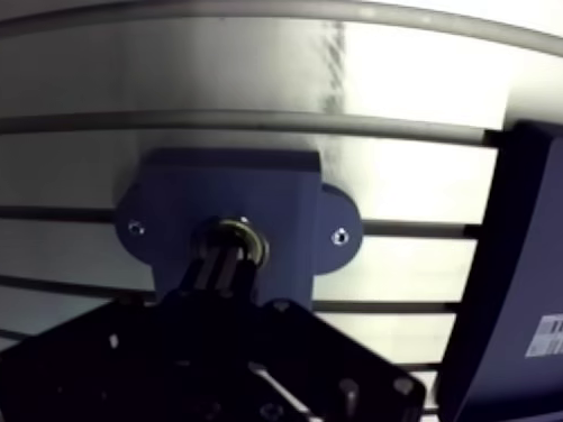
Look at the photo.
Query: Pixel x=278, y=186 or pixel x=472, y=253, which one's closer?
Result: pixel x=278, y=186
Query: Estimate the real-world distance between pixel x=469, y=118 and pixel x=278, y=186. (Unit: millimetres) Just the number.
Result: 91
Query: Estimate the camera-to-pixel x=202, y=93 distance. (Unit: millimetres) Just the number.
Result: 178
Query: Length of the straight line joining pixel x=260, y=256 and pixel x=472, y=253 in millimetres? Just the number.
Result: 112
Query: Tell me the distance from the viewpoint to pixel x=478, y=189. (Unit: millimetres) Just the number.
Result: 193
